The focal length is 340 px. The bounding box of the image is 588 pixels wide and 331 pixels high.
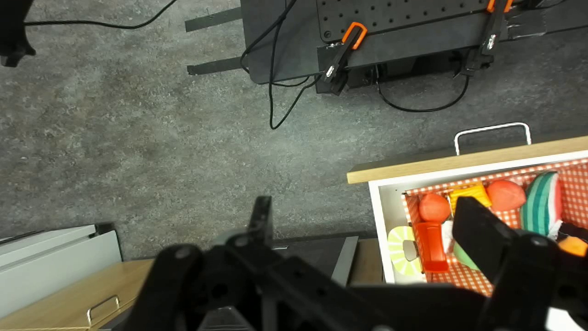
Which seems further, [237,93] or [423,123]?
[237,93]

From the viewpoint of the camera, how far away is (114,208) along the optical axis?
1773mm

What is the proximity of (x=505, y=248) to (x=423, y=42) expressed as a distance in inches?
19.29

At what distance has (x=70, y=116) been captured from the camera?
178.7 cm

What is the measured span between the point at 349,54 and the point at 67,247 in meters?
1.525

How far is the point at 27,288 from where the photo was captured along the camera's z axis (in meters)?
1.263

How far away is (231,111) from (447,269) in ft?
4.009

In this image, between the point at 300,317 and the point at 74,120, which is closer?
the point at 300,317

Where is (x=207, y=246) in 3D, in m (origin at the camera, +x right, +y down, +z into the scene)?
(-0.430, 0.395, 1.654)

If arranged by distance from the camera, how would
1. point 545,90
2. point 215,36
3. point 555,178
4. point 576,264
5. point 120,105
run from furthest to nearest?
point 120,105
point 215,36
point 545,90
point 555,178
point 576,264

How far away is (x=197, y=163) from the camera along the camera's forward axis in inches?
63.85

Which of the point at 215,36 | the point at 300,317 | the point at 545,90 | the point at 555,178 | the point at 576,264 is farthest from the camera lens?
the point at 215,36

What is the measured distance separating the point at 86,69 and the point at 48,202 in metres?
0.779

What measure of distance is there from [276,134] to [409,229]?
103.2 centimetres

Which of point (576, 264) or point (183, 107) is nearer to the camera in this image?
point (576, 264)

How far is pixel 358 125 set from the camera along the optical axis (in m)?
1.406

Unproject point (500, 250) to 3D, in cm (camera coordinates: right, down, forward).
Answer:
(7.5, 3.1, 12.3)

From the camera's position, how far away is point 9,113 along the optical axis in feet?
6.232

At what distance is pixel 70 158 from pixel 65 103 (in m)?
0.291

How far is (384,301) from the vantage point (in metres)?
0.089

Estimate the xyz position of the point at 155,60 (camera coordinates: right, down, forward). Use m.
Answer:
(-0.676, -0.506, 1.623)

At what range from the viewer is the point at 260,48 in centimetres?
60.5

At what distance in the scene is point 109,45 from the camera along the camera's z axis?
5.505 ft
